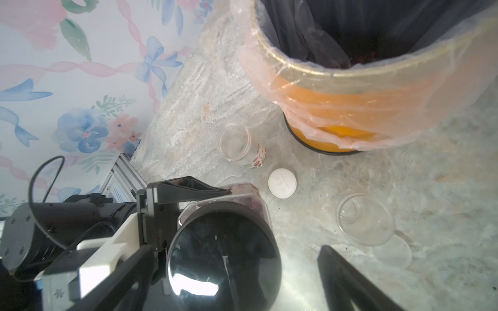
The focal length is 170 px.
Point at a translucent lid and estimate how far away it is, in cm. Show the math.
Pixel: (392, 251)
Edge pixels: (382, 261), (408, 245)
Size in the image = √((408 − 382)² + (261 − 245)²) = 31 px
True size ≈ 5.1 cm
Depth = focal length × true size / size in the image = 170 × 5.1 / 31 = 28.0 cm
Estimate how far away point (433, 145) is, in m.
0.31
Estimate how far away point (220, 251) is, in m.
0.12
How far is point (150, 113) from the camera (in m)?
0.68
